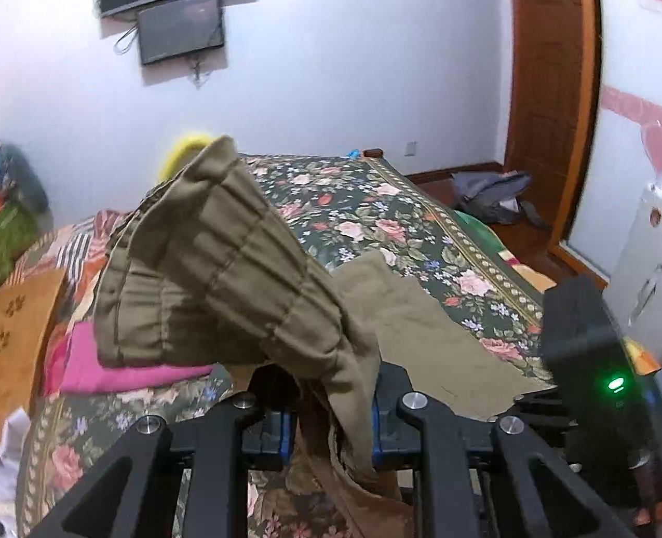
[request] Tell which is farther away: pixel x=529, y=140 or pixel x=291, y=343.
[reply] pixel x=529, y=140
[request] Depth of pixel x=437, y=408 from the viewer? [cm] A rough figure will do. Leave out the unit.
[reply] 7
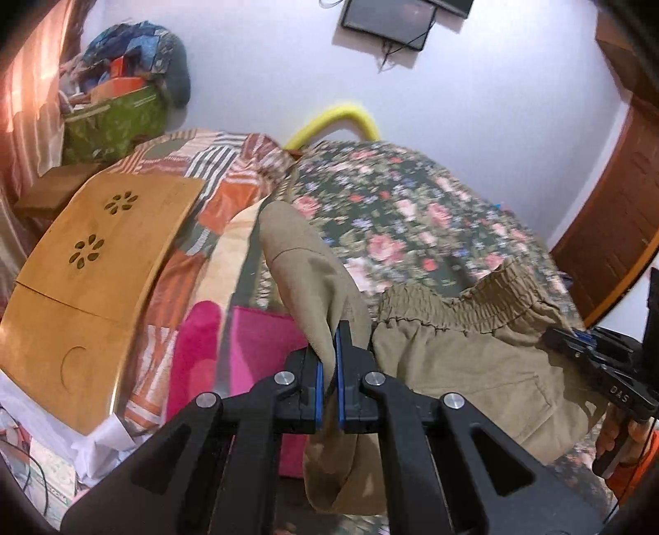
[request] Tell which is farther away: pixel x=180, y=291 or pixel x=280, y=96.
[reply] pixel x=280, y=96
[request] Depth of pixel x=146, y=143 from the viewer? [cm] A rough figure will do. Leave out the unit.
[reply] 58
